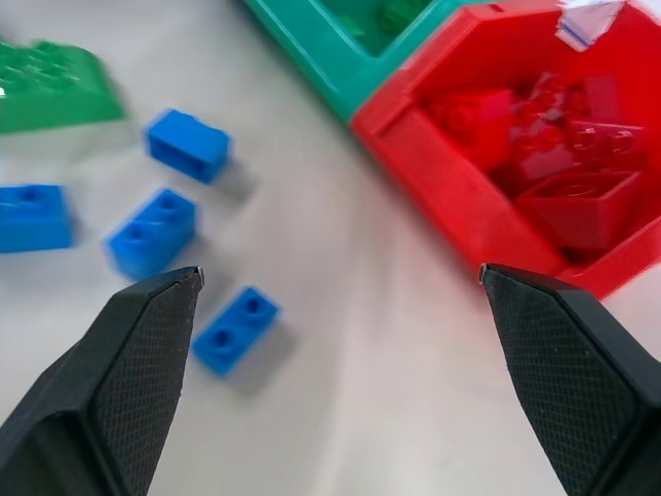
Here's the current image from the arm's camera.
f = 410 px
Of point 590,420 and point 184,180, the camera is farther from point 184,180.
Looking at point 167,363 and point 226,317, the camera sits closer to point 167,363.
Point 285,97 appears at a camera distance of nine inches.
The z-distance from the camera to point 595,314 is three inches.
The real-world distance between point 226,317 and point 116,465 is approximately four inches.
